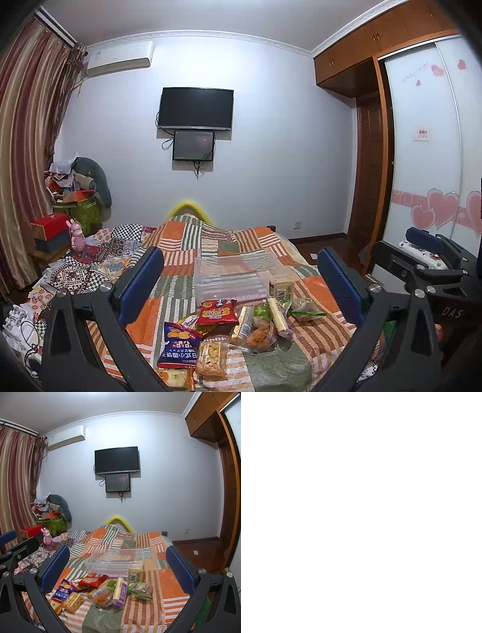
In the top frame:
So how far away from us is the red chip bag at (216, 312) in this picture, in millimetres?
around 353 mm

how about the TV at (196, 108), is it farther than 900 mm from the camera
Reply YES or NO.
YES

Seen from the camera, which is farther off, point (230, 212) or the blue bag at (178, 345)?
point (230, 212)

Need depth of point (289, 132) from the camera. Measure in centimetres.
around 192.1 cm

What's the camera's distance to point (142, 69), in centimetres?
around 143.3 cm

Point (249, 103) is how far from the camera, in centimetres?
around 177.0 cm

